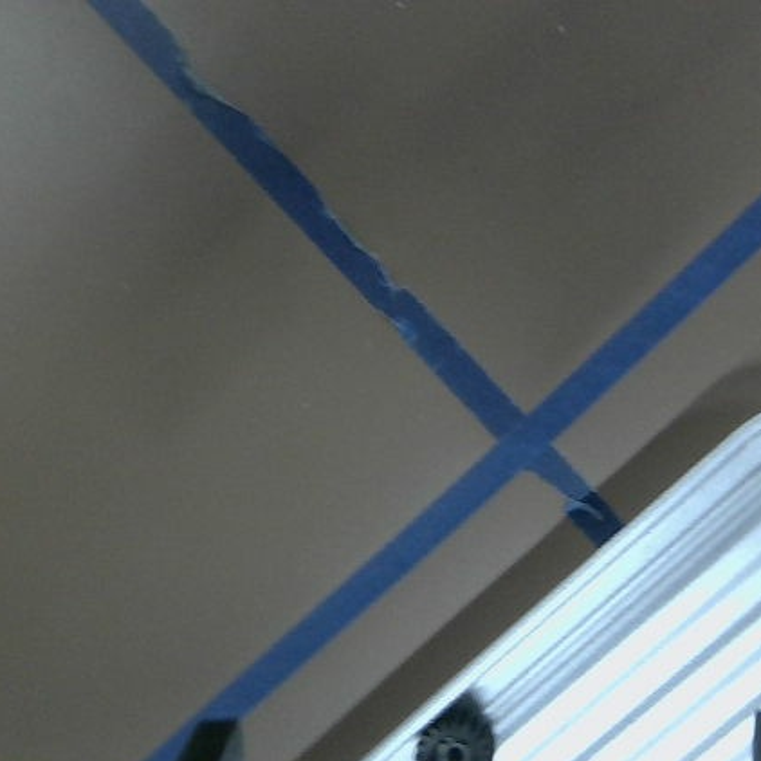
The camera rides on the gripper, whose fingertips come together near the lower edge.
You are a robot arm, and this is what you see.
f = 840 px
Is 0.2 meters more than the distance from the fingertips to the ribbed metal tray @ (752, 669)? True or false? true
